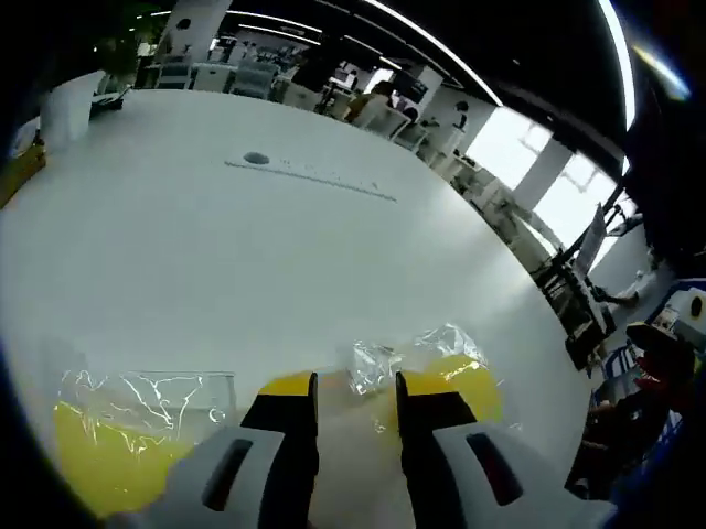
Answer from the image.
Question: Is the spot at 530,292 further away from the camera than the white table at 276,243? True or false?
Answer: True

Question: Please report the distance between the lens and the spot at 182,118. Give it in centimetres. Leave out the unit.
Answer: 31.0

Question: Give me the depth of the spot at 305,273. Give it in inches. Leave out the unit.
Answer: 7.7

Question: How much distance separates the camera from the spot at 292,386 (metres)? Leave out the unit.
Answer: 0.088

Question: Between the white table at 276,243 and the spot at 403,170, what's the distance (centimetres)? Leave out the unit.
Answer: 52.0

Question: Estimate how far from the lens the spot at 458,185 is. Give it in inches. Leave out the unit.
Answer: 161.3

